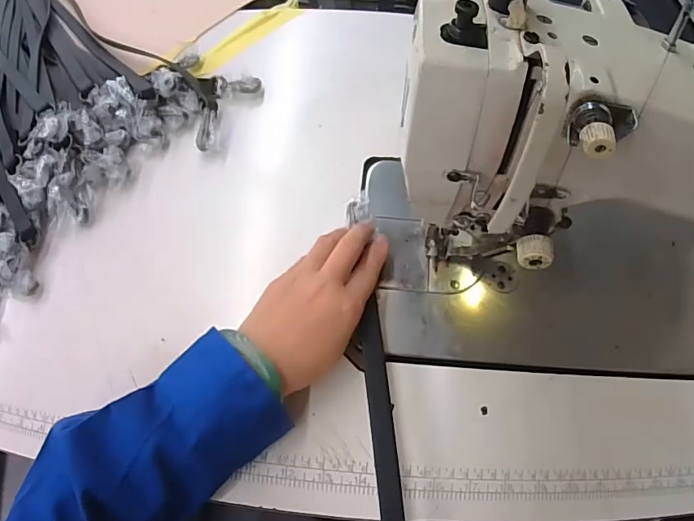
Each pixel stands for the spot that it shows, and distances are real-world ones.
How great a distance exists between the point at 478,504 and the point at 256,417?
16.2 centimetres

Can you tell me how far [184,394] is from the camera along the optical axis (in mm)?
283

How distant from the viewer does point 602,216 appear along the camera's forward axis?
0.400 meters

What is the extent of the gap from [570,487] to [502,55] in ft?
0.947

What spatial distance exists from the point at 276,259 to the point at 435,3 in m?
0.247

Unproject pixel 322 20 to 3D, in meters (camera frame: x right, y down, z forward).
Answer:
(-0.031, -0.277, 0.528)

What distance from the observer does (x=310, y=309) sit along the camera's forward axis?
316mm

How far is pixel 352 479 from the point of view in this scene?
31.4cm

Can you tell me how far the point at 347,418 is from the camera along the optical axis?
0.334m

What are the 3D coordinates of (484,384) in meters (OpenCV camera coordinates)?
(0.099, 0.088, 0.343)

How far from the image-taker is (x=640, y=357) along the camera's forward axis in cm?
35.0

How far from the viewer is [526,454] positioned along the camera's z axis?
1.041ft

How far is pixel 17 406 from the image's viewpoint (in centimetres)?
33.2

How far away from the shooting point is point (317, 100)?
0.476 m

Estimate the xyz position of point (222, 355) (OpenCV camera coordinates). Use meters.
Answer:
(-0.078, 0.058, 0.299)

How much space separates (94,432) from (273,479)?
12.6 centimetres
